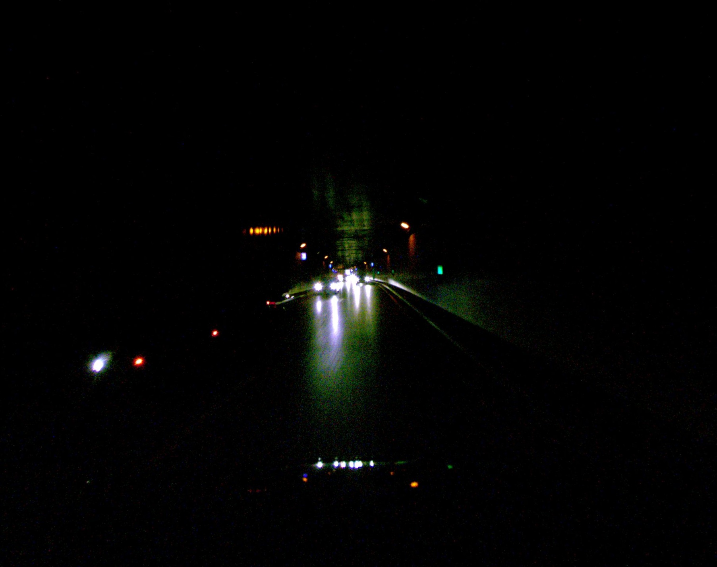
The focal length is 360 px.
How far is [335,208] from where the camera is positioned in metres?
16.2

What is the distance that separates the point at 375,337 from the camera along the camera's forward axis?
30.9 feet

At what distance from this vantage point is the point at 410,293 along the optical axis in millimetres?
23424

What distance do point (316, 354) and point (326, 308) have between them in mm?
10048

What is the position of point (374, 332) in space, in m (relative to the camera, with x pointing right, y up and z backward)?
(0.46, -1.37, -10.18)

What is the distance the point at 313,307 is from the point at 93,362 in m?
15.5

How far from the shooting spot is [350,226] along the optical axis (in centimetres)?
2268

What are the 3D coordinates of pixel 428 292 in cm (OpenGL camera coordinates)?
(324, -40, -1674)

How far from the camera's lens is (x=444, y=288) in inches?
503

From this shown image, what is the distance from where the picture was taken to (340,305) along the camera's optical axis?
19551 mm

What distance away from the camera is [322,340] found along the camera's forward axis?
9.29 metres

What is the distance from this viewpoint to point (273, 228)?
29.2 ft

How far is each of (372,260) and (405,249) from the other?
50.0 m

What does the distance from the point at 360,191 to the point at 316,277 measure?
3052cm

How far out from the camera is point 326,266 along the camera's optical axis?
186ft

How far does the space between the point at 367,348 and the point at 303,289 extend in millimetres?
26100

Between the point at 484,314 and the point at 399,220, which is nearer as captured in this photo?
the point at 484,314

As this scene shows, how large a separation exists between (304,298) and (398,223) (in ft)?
29.1

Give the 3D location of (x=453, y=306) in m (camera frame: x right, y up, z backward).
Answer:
(3.01, -0.73, -11.41)
